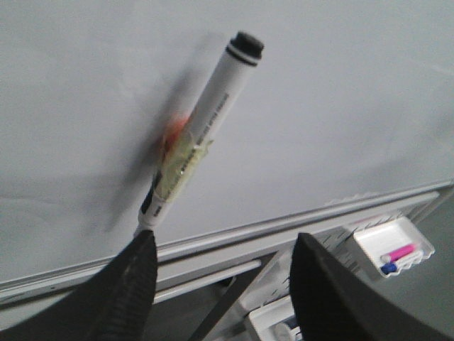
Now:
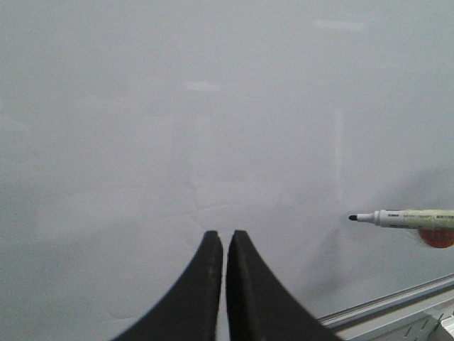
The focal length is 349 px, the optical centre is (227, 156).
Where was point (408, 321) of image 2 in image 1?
[329, 231]
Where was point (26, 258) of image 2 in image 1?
out of view
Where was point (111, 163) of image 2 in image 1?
out of view
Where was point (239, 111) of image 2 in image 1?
out of view
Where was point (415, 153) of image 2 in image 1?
[432, 45]
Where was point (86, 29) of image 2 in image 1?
out of view
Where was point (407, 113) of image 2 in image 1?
out of view
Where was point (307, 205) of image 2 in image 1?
[305, 81]
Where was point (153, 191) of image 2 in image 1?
out of view
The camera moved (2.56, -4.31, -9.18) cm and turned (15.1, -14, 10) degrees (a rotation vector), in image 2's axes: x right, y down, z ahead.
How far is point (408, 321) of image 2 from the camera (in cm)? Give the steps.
In image 1: (329, 231)
Lens distortion: small
Corrected for the turn = (329, 231) rotated by (-15.1, 14, -10) degrees = (471, 319)
Parallax in x = 471 - 408 = 63 px
Pixels from centre = 471 - 227 = 244 px
Depth = (focal length * move right - pixels from centre * move ahead) / parallax = (349 * 2.56 - 244 * (-9.18)) / 63 = (893.44 - (-2239.92)) / 63 = 3133.36 / 63 = 49.7 cm
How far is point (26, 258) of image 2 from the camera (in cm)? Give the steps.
In image 1: out of view, so can't triangulate
Depth by eye ~ 20.3 cm
